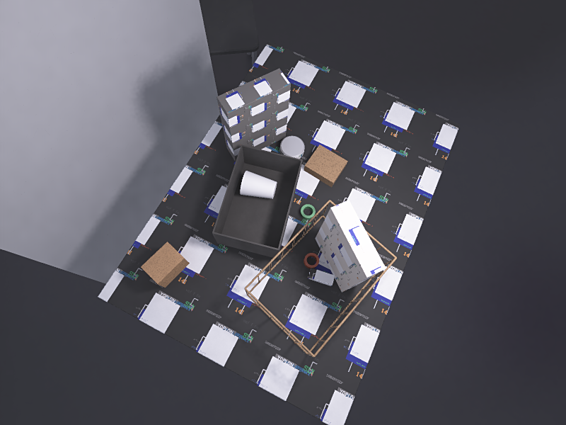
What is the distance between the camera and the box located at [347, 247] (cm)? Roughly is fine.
88 centimetres

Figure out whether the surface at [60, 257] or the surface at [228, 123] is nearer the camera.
the surface at [228, 123]

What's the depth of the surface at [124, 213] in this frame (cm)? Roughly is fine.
164 centimetres

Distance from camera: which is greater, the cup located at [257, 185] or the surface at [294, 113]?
the surface at [294, 113]

